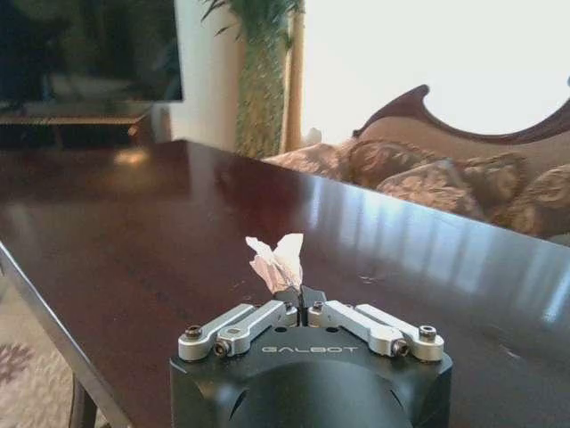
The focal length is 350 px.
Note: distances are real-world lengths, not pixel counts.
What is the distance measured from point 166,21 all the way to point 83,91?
69.3cm

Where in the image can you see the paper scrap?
[277,262]

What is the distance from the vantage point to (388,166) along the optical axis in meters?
1.530

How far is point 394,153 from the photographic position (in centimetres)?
153.5

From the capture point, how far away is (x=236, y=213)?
48.9cm

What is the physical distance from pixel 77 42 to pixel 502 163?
7.807 ft

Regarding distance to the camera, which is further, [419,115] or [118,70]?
[118,70]

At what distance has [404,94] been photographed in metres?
1.696

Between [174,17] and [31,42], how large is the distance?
85.1 cm

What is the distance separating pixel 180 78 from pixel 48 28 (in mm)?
779

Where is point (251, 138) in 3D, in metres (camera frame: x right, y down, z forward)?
(-0.186, -0.492, 2.195)

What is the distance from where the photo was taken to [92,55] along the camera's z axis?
2.132 metres

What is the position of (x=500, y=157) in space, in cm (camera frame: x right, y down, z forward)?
(84.8, -23.0, 133.8)

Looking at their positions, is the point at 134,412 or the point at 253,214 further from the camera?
the point at 253,214

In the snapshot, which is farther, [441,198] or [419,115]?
[419,115]

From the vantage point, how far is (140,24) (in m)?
2.108

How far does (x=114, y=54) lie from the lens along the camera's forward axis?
215.3 centimetres

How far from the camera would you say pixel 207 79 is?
2716mm
